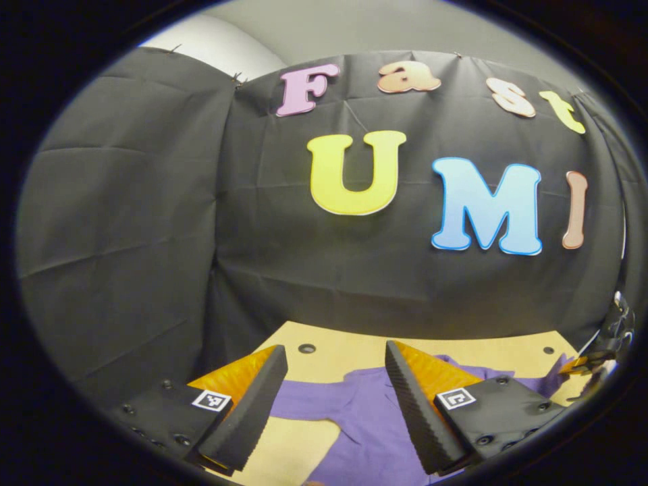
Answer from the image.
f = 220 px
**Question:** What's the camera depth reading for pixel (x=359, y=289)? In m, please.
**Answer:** 0.724 m

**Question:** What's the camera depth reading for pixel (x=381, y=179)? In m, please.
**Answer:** 0.691 m

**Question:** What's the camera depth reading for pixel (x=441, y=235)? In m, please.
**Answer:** 0.614 m

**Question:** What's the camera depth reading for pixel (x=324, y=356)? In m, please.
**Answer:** 0.601 m

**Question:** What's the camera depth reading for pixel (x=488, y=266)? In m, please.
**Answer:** 0.553 m

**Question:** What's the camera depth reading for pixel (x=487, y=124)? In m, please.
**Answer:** 0.495 m

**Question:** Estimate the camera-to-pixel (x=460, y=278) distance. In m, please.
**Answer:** 0.597 m

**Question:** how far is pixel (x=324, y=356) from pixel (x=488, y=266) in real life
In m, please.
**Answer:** 0.629 m

